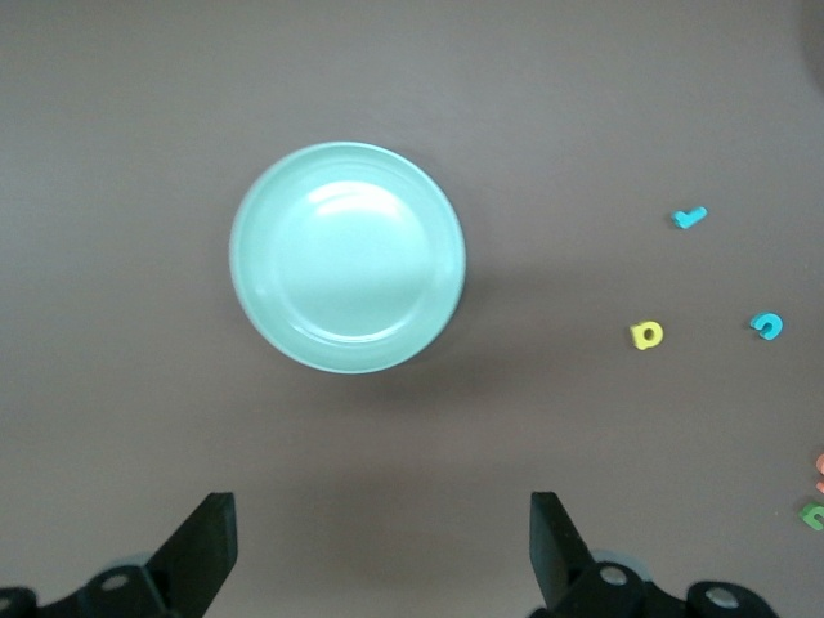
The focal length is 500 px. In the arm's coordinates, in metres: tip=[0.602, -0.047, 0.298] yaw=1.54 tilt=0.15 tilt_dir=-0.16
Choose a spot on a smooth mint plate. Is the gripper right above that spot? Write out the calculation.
Smooth mint plate: at (348, 256)
Where the gripper would land: (410, 307)
Error right in the image ≈ -0.053 m
Error up in the image ≈ 0.046 m
Image right, in the arm's axes = (cos(yaw), sin(yaw)) = (cos(1.54), sin(1.54)) = (0.031, 1.000)
Image up, in the arm's axes = (-sin(yaw), cos(yaw)) = (-1.000, 0.031)
Move = error right · image right + error up · image up = -0.053 · (0.031, 1.000) + 0.046 · (-1.000, 0.031) = (-0.048, -0.052) m
New position = tip + move = (0.602, -0.047) + (-0.048, -0.052) = (0.554, -0.099) m
Length of the move = √((-0.048)² + (-0.052)²) = 0.071 m
Lined up (within 0.02 m)? 0.071 ≥ 0.02, so no
